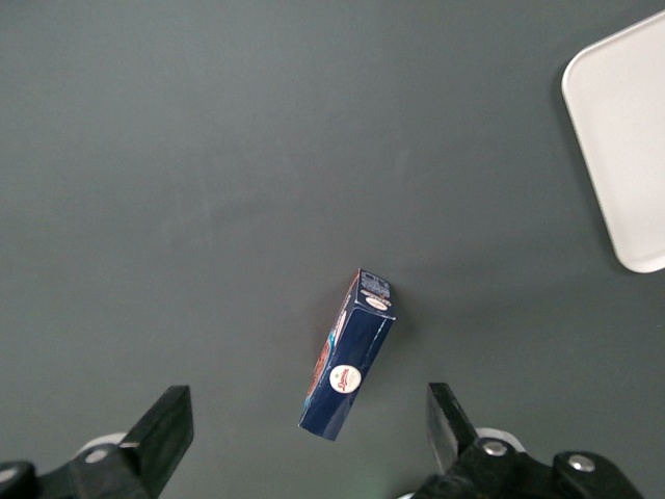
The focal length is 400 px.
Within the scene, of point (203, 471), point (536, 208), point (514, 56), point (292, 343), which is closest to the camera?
point (514, 56)

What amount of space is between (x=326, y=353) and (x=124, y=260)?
29.3cm

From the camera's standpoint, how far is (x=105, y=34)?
46.2 cm

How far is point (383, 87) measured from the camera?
1.490ft

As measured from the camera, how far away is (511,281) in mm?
493

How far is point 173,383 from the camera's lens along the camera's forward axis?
559 millimetres

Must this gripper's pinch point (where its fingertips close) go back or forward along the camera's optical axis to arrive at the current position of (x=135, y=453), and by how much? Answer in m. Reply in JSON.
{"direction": "back", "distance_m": 0.051}

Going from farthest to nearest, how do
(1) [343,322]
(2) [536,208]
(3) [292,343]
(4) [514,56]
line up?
1. (3) [292,343]
2. (2) [536,208]
3. (4) [514,56]
4. (1) [343,322]

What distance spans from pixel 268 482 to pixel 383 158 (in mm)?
488

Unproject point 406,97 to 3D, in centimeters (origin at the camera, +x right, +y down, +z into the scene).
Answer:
(8.1, -17.8, 45.5)

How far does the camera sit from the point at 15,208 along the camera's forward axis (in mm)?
518

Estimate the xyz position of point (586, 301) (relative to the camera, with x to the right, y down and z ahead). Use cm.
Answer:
(30.9, 5.8, 49.4)

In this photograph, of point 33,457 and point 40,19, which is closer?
point 40,19

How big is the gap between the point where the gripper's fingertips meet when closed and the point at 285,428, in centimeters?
44.8

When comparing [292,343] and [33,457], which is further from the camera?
[33,457]

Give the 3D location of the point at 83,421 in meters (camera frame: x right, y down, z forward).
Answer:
(-0.368, 0.243, 0.585)

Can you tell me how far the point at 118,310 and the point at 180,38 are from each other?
0.351 meters

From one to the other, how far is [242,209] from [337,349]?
0.708 feet

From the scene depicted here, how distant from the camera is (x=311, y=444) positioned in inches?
22.35

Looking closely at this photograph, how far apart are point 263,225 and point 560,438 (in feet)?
1.596

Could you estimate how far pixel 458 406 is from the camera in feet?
0.413

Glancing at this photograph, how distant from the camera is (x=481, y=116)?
0.453 meters

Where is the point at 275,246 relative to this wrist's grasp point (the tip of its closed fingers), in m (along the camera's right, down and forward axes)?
(-0.062, -0.062, 0.341)

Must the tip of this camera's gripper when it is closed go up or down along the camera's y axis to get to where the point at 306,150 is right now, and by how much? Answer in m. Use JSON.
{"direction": "up", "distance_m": 0.176}

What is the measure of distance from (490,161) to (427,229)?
0.345ft

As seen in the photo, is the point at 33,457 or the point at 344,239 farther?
the point at 33,457

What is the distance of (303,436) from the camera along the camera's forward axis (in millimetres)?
565
